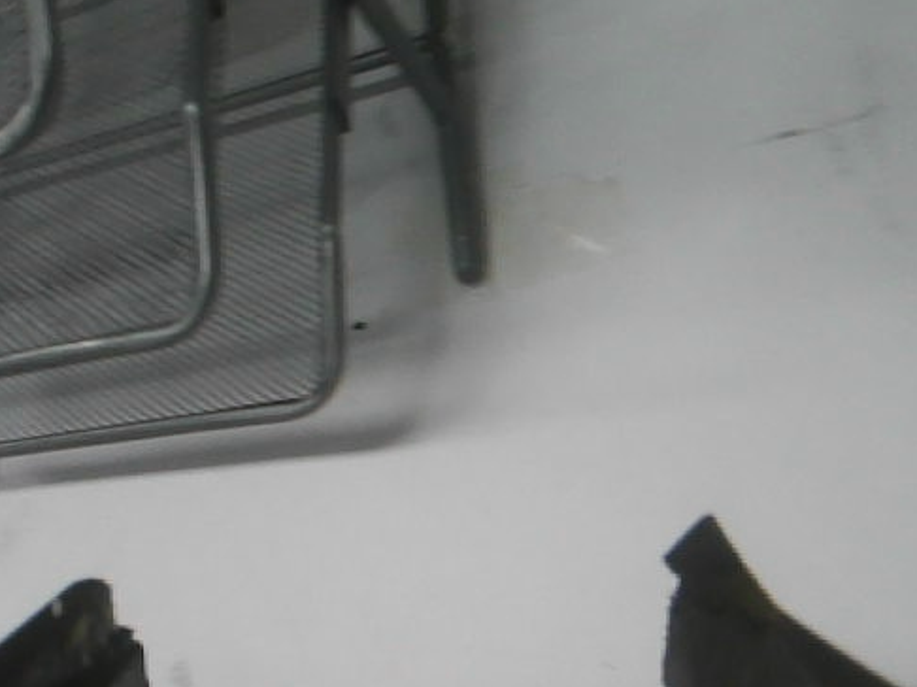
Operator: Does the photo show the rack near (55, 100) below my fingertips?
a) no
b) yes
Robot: a
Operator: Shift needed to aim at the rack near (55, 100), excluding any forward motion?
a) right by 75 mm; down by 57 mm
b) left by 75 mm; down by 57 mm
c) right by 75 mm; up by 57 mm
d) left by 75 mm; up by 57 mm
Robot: d
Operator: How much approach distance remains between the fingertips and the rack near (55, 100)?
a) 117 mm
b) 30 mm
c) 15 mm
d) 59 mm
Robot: a
